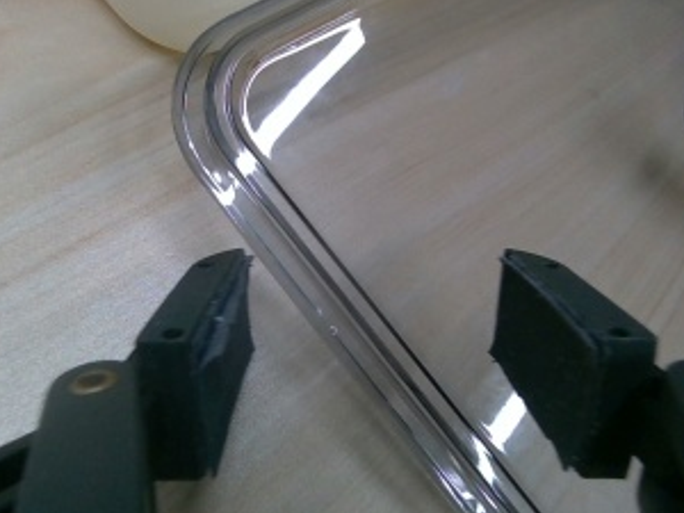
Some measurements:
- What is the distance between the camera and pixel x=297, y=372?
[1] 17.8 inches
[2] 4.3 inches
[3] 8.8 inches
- [2] 4.3 inches
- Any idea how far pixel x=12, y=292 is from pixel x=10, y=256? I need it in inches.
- 0.3 inches
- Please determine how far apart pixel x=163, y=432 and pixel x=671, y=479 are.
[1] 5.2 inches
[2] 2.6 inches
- [2] 2.6 inches
